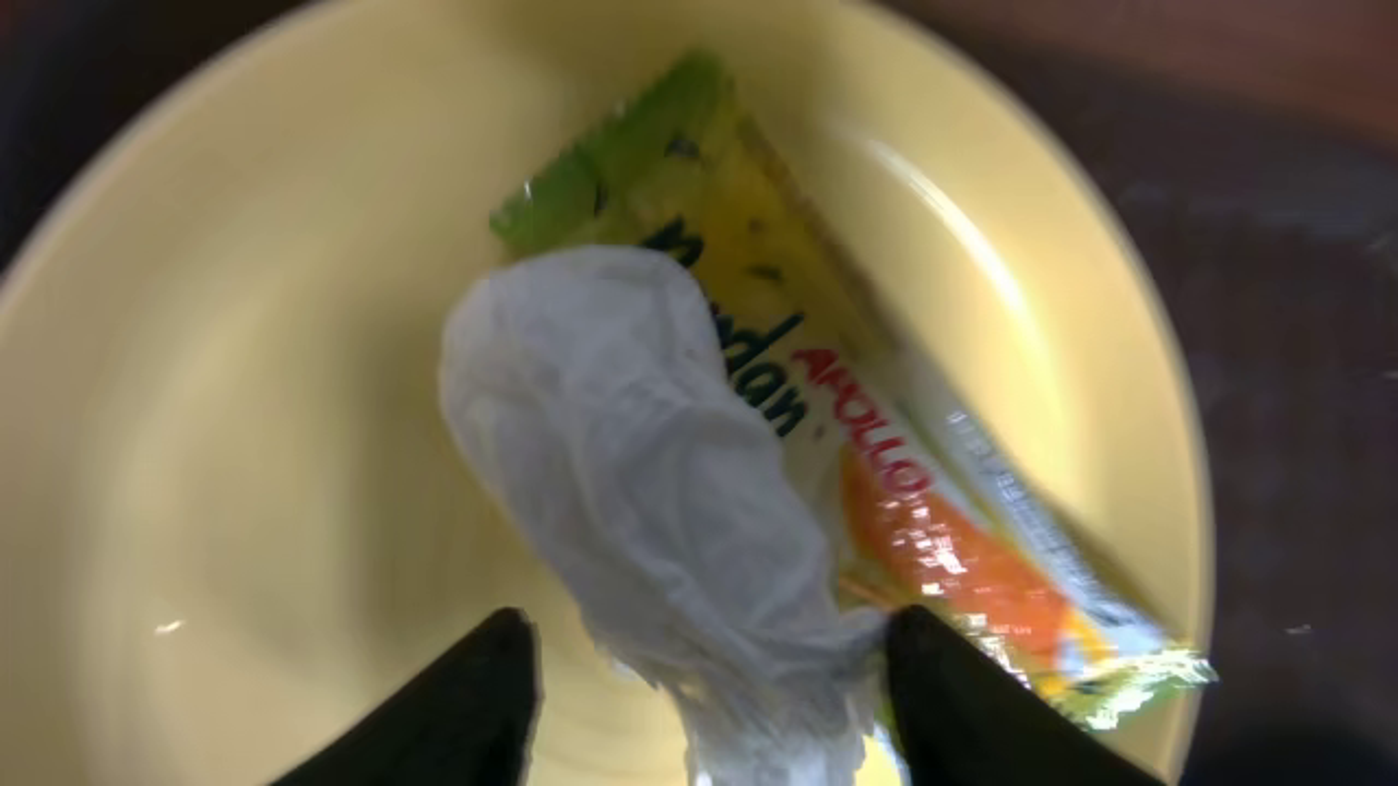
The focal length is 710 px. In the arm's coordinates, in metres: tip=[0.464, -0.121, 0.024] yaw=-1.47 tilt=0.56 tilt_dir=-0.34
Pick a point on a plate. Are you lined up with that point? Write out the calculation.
Plate: at (258, 544)
Going straight down, the gripper lands at: (697, 645)
Offset right in the picture ≈ -0.061 m
Offset up in the picture ≈ 0.011 m
Picture right, in the arm's axes = (cos(yaw), sin(yaw)) = (cos(-1.47), sin(-1.47)) = (0.101, -0.995)
Picture up, in the arm's axes = (-sin(yaw), cos(yaw)) = (0.995, 0.101)
Move = offset right × picture right + offset up × picture up = -0.061 × (0.101, -0.995) + 0.011 × (0.995, 0.101) = (0.005, 0.062) m
Goal = tip + move = (0.464, -0.121) + (0.005, 0.062) = (0.469, -0.059) m
Length of the move = √(0.005² + 0.062²) = 0.062 m
Lined up (within 0.02 m)? 0.062 ≥ 0.02, so no
